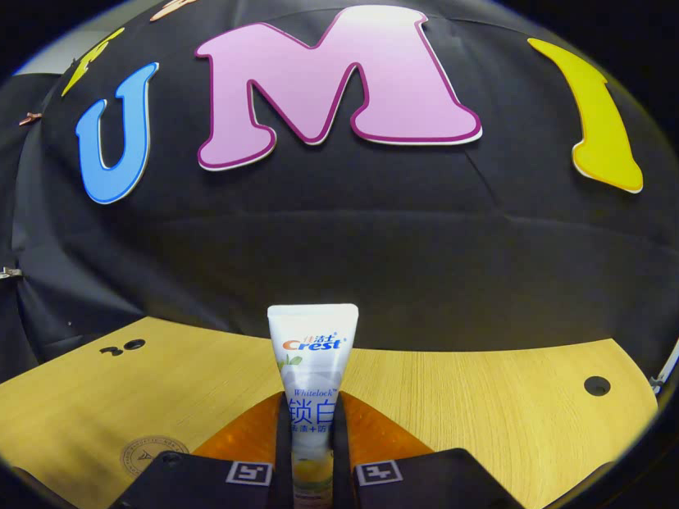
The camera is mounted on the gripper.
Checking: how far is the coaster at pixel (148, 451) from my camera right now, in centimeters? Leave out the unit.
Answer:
14.9
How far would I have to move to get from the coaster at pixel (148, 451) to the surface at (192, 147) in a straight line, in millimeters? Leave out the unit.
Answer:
462
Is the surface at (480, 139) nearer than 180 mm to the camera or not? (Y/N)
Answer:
N
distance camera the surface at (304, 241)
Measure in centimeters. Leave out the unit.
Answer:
35.1
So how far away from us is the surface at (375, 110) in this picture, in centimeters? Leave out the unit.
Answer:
26.3
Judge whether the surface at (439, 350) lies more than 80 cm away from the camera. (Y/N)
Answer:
N
